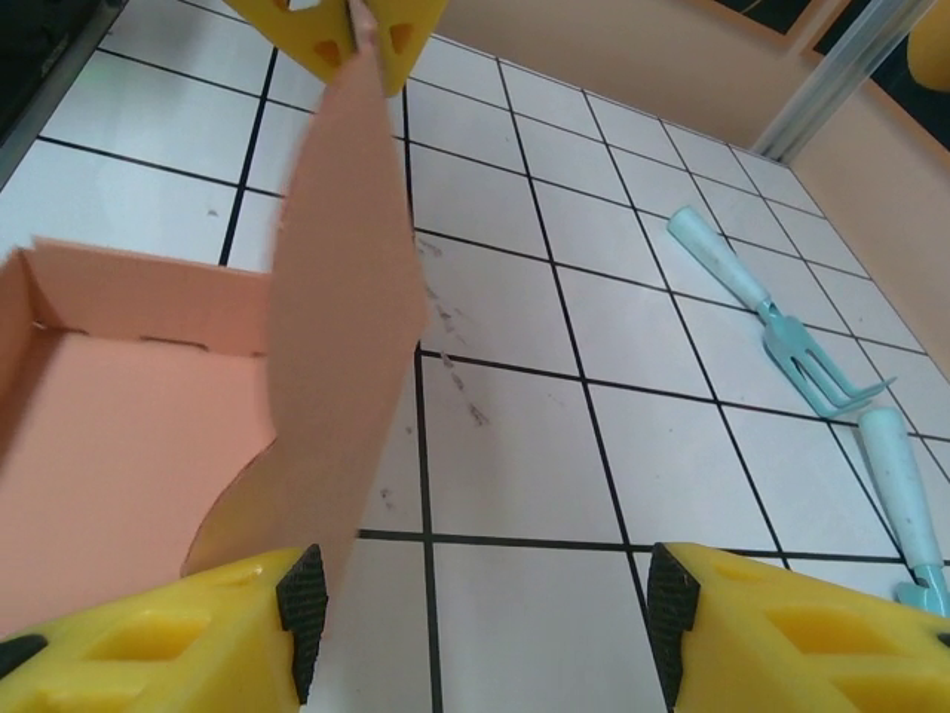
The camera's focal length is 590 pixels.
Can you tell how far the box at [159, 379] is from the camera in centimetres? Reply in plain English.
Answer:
Along the camera's viewing axis, the box at [159, 379] is 24 centimetres out.
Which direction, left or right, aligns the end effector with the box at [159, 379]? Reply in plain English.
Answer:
For alignment with the box at [159, 379], the direction of travel is left.
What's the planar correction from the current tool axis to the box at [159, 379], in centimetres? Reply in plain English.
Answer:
Aligning the claw with the box at [159, 379] in the gripper's frame takes 13 centimetres left and 4 centimetres down.
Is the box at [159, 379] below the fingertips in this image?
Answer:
No.
